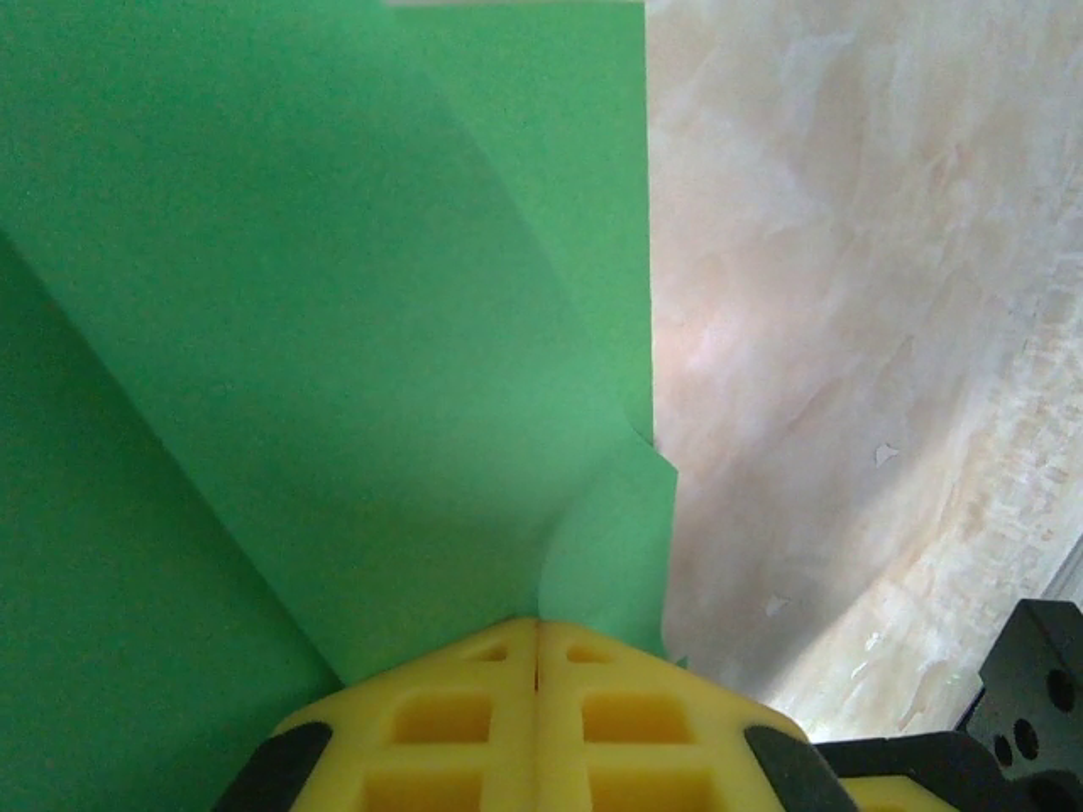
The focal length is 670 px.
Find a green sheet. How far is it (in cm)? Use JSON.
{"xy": [310, 279], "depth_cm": 6.0}
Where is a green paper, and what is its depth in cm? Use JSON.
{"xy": [544, 83], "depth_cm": 7.1}
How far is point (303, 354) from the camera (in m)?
0.061
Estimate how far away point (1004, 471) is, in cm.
26.6
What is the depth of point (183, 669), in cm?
6.2
